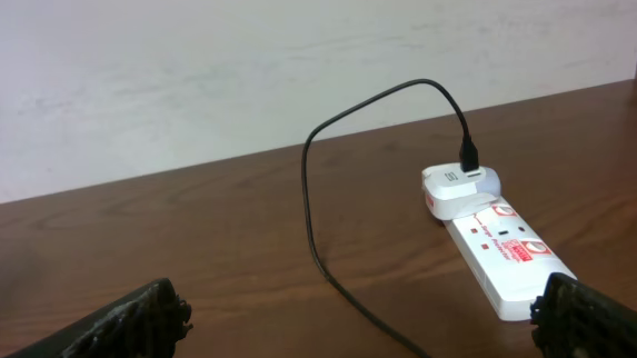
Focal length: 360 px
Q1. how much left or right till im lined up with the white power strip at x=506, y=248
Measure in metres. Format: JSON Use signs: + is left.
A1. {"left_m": -0.127}

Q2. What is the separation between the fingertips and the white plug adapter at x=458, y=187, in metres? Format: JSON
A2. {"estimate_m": 0.261}

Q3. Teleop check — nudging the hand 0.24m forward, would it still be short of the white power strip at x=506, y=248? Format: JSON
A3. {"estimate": false}

